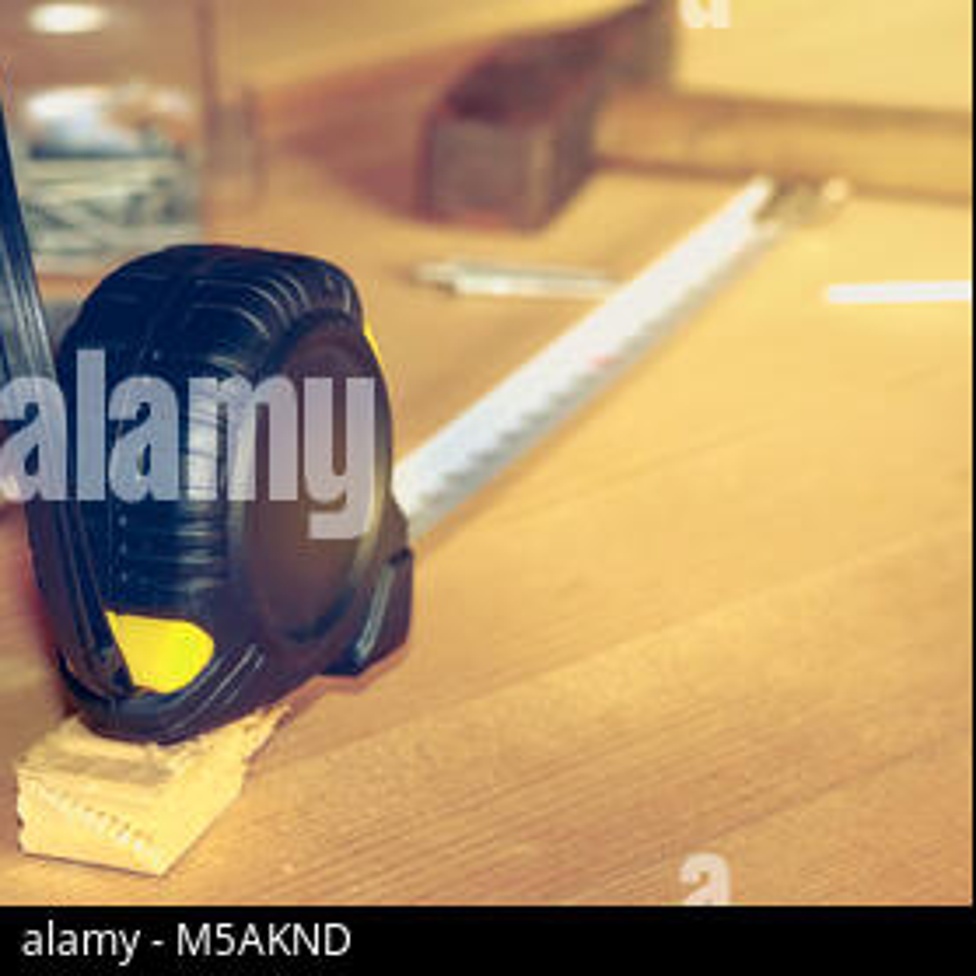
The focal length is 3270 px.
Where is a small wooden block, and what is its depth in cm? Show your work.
Pixel: (131, 792)
Opposite edges: (22, 816), (274, 729)
Size in pixels = √((274 − 22)² + (816 − 729)²) = 267 px
Actual size ≈ 4.4 cm
Distance = focal length × actual size ÷ size in pixels = 3270 × 4.4 ÷ 267 = 53.9 cm
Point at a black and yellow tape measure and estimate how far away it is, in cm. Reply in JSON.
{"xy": [194, 554], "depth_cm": 52.2}
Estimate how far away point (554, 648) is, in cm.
62.8
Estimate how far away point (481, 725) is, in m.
0.597
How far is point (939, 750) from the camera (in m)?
0.591
